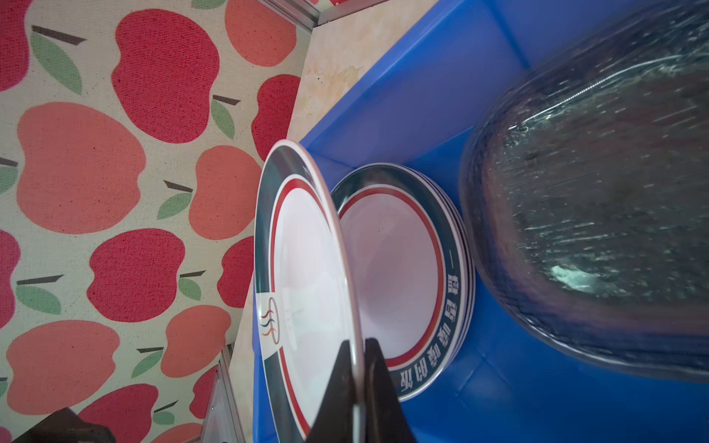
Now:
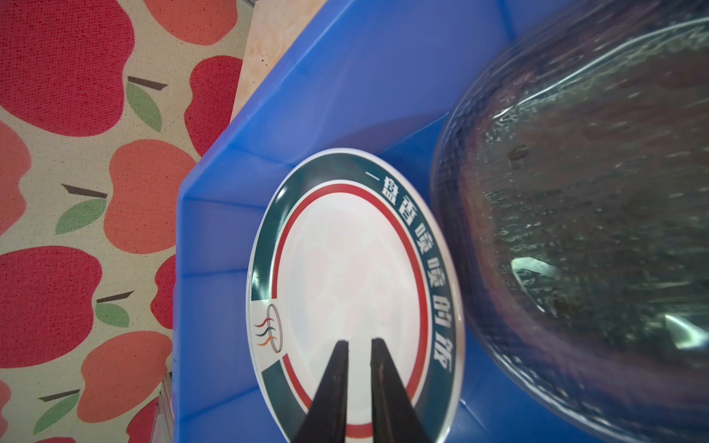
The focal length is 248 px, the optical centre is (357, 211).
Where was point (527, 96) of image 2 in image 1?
[540, 110]
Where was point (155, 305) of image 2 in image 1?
[220, 284]
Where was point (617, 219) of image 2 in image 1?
[608, 205]
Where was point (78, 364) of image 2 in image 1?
[164, 326]
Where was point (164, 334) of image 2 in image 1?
[225, 310]
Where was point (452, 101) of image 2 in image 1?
[481, 113]
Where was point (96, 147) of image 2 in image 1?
[188, 152]
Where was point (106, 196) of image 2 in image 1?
[192, 191]
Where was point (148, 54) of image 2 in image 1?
[228, 77]
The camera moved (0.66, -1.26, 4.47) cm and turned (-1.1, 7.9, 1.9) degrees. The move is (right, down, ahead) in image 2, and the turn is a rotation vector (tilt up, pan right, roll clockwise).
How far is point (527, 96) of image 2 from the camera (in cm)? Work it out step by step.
In image 1: (540, 110)
Lens distortion: small
Corrected for the turn = (540, 110) rotated by (1.1, -7.9, -1.9) degrees = (490, 108)
Shift in x = 490 - 527 = -37 px
Pixels from centre = 490 - 357 = 133 px
Depth = (focal length · move right - pixels from centre · move ahead) / shift = (248 · 0.66 - 133 · 4.47) / (-37) = (163.68 - 594.51) / (-37) = -430.83 / (-37) = 11.6 cm
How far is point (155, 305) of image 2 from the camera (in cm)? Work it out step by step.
In image 1: (220, 284)
Lens distortion: small
Corrected for the turn = (220, 284) rotated by (1.1, -7.9, -1.9) degrees = (175, 291)
Shift in x = 175 - 155 = 20 px
Pixels from centre = 175 - 357 = -182 px
Depth = (focal length · move right - pixels from centre · move ahead) / shift = (248 · 0.66 - (-182) · 4.47) / 20 = (163.68 - (-813.54)) / 20 = 977.22 / 20 = 48.9 cm
